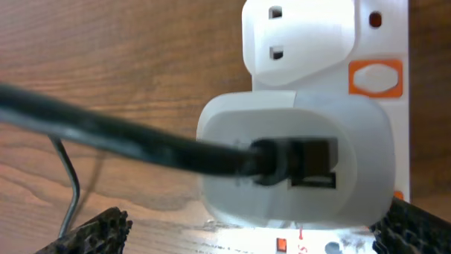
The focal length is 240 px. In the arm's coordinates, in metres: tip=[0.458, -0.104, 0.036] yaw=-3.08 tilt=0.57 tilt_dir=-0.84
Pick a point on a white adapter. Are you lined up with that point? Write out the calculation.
White adapter: pixel (298, 205)
Spot straight below the gripper: (235, 221)
Gap right in the picture ~ 0.025 m
Gap up in the picture ~ 0.012 m
Picture right, in the arm's axes = (cos(yaw), sin(yaw)) = (cos(-3.08), sin(-3.08)) = (-0.998, -0.062)
Picture up, in the arm's axes = (-sin(yaw), cos(yaw)) = (0.062, -0.998)
Move = gap right * picture right + gap up * picture up = 0.025 * (-0.998, -0.062) + 0.012 * (0.062, -0.998) = (-0.024, -0.014) m
New position = tip + move = (0.458, -0.104) + (-0.024, -0.014) = (0.434, -0.118) m
Distance to move = sqrt((-0.024)**2 + (-0.014)**2) = 0.028 m
Lined up (within 0.02 m)? 0.028 >= 0.02, so no
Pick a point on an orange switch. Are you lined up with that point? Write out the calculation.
Orange switch: pixel (376, 77)
Spot straight below the gripper: (235, 221)
Gap right in the picture ~ 0.052 m
Gap up in the picture ~ 0.058 m
Picture right, in the arm's axes = (cos(yaw), sin(yaw)) = (cos(-3.08), sin(-3.08)) = (-0.998, -0.062)
Picture up, in the arm's axes = (-sin(yaw), cos(yaw)) = (0.062, -0.998)
Move = gap right * picture right + gap up * picture up = 0.052 * (-0.998, -0.062) + 0.058 * (0.062, -0.998) = (-0.048, -0.061) m
New position = tip + move = (0.458, -0.104) + (-0.048, -0.061) = (0.410, -0.165) m
Distance to move = sqrt((-0.048)**2 + (-0.061)**2) = 0.078 m
Lined up (within 0.02 m)? 0.078 >= 0.02, so no
